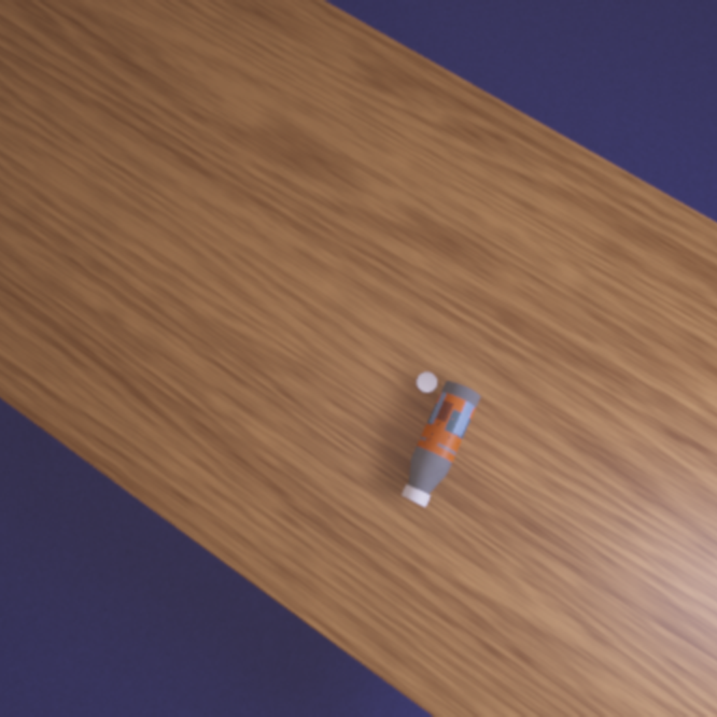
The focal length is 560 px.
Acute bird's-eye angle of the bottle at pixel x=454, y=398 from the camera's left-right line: 64°
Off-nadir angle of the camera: 13°
